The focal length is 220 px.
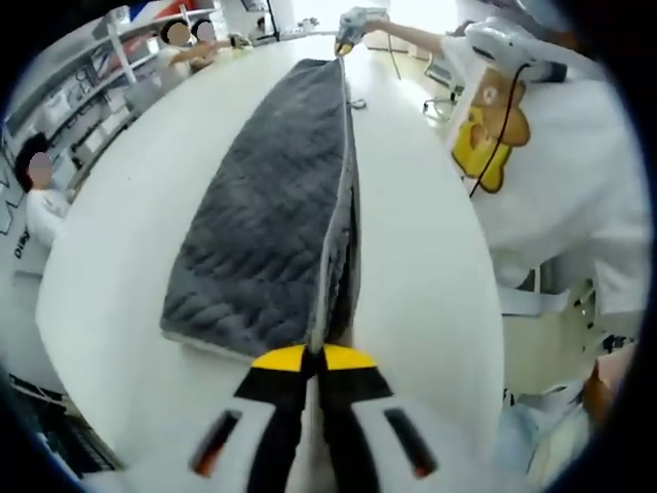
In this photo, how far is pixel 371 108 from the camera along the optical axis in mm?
318

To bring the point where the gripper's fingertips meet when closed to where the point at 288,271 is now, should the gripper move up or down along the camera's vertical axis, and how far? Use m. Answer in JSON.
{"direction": "up", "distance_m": 0.030}

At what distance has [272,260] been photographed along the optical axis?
6.96 inches

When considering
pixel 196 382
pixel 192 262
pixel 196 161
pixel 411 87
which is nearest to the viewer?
pixel 196 382

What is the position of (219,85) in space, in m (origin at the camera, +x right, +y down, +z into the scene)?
(-0.359, -0.555, 0.531)

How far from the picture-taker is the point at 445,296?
0.16 m

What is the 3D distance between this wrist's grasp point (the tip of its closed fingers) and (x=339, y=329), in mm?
33

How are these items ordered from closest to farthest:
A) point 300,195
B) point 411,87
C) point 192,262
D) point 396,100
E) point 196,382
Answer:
point 196,382
point 192,262
point 300,195
point 396,100
point 411,87

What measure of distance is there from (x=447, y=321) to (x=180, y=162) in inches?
16.68

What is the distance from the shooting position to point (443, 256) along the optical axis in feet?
0.57

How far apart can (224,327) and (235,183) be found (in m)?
0.16

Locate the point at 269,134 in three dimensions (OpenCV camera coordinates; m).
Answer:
(-0.076, -0.159, 0.272)

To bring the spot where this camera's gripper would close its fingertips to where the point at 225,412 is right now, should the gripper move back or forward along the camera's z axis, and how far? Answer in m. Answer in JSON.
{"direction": "back", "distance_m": 0.072}

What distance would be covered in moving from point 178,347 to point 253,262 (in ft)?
0.35

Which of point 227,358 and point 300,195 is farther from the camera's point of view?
point 300,195

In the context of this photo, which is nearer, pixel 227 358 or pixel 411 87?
pixel 227 358

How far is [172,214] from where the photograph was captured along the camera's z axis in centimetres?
23.0

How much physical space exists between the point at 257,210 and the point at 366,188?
0.373 feet

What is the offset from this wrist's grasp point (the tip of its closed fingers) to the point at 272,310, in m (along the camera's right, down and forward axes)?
(-0.036, -0.001, 0.032)

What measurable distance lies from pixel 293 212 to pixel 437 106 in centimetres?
277.5

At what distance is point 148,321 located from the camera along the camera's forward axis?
16.0 centimetres

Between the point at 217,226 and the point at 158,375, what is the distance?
0.16m

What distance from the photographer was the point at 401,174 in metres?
0.23

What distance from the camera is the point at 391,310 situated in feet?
0.51

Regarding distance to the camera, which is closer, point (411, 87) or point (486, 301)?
point (486, 301)

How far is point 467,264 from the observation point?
0.551 feet

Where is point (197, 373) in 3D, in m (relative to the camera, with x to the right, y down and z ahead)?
(-0.106, 0.108, 0.137)
